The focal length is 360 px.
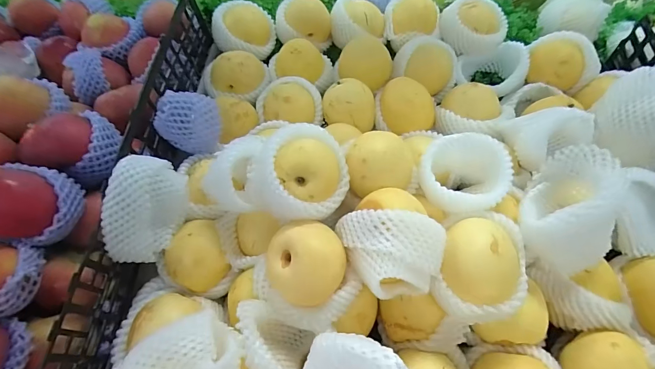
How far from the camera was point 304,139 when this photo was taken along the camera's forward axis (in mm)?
375

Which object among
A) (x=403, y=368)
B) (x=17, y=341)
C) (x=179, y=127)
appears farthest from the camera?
(x=179, y=127)

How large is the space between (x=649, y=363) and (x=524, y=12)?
60.9 cm

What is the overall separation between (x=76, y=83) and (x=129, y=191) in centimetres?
24.4

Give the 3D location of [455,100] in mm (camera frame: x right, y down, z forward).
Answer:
(184, -120, 512)

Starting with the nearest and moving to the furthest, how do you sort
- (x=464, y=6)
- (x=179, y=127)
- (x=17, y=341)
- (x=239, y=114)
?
(x=17, y=341) < (x=179, y=127) < (x=239, y=114) < (x=464, y=6)

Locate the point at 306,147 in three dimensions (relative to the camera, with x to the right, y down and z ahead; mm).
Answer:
(-22, -38, 370)

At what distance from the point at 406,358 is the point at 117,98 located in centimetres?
47.9

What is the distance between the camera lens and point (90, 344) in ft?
1.251

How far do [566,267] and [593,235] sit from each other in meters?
0.042

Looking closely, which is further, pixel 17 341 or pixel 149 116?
pixel 149 116

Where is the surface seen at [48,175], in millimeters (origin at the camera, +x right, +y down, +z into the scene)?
(-289, -10, 371)

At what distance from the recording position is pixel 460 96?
506 mm

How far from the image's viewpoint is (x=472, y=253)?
1.105 feet

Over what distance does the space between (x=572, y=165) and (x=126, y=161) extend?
0.492 metres

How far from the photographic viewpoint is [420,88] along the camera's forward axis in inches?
20.28

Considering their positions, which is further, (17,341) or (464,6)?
(464,6)

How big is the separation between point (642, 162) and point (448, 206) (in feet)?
0.821

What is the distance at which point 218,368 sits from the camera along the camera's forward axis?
0.278 metres

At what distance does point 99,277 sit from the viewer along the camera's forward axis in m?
0.388

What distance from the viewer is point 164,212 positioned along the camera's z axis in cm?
40.4

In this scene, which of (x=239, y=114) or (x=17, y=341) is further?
(x=239, y=114)

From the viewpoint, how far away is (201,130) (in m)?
0.471
